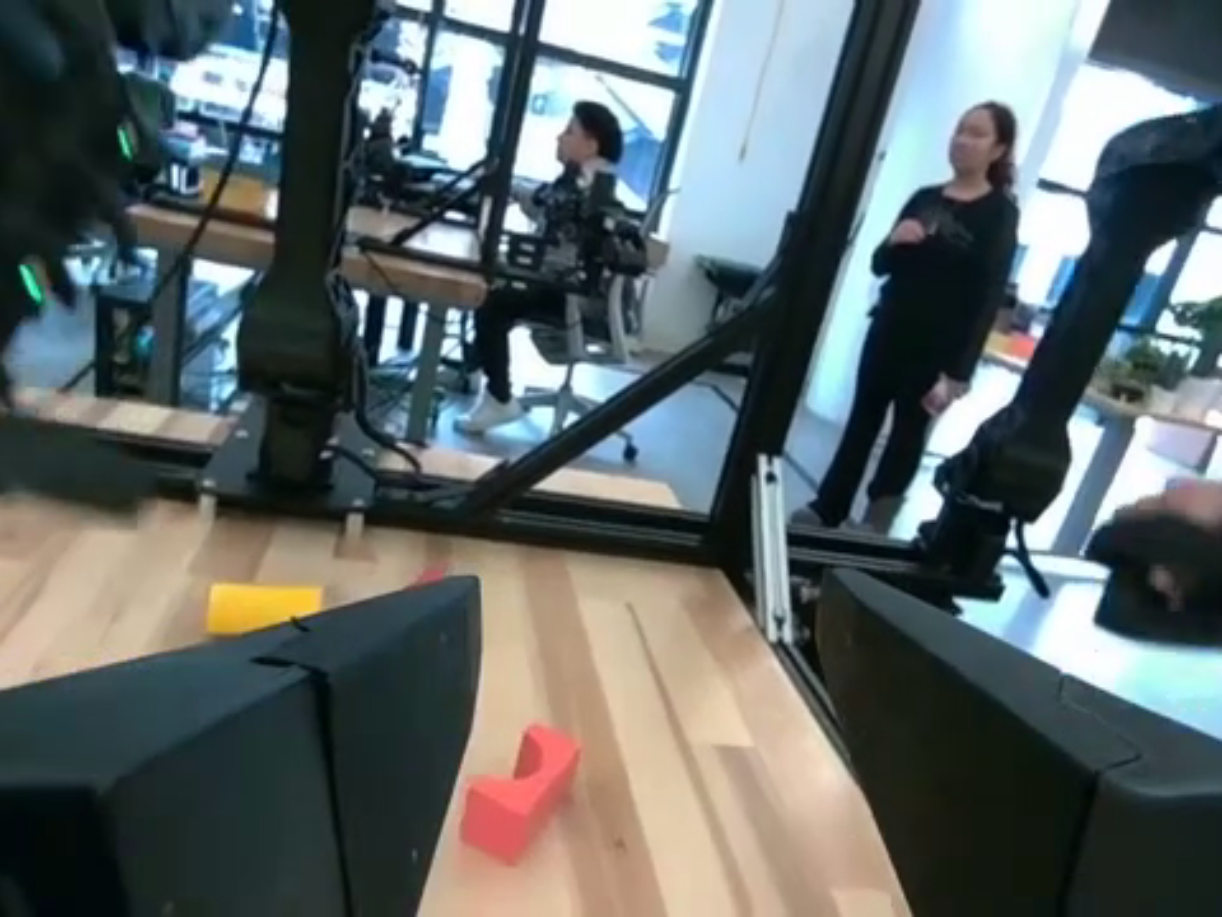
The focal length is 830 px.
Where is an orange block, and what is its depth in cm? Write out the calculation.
Location: (510, 803)
Endpoints: (476, 847), (561, 732)
Apparent size = sqrt((561 - 476)**2 + (847 - 732)**2) = 143 px
Real size ~ 6.7 cm
Distance from the camera = focal length * real size / apparent size = 830 * 6.7 / 143 = 38.9 cm
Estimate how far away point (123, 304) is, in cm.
235.1
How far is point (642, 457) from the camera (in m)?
3.547
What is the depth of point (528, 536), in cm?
67.7
